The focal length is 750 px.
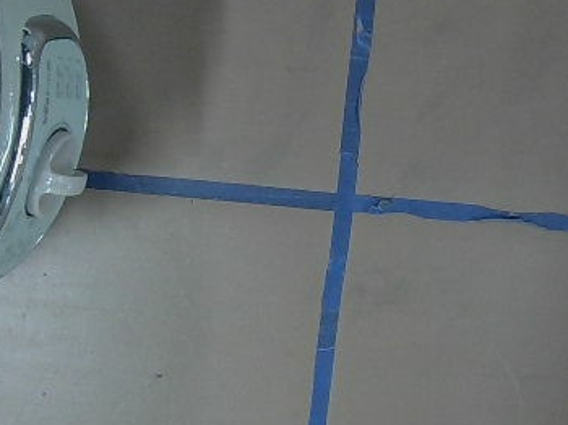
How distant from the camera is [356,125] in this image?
1.328ft

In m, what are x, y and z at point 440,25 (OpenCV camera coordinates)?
(0.081, -0.097, 0.398)

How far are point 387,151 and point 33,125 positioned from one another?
193 millimetres

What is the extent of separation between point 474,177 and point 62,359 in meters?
0.250

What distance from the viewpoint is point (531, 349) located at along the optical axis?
428 millimetres

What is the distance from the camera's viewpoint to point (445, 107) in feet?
1.328

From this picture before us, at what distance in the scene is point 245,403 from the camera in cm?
42.8

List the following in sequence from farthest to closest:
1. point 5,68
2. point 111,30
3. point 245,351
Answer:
point 245,351
point 111,30
point 5,68

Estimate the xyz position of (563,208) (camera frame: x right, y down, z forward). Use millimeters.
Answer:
(151, -2, 415)

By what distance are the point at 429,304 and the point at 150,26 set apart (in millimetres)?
213

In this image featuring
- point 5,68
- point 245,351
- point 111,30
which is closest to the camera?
point 5,68

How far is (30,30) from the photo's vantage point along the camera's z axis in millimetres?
288

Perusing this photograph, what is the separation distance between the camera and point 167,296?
1.368 ft

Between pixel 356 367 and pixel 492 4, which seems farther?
pixel 356 367

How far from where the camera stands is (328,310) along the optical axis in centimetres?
42.1

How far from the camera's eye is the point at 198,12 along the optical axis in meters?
0.393

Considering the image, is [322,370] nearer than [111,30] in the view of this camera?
No

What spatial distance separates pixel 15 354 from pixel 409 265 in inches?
8.94

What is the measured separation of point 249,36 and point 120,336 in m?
0.179

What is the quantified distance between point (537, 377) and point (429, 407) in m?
0.064

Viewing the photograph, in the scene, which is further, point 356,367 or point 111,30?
point 356,367

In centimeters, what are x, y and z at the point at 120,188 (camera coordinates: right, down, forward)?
(-8.8, -1.3, 40.6)

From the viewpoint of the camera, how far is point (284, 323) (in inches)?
16.59
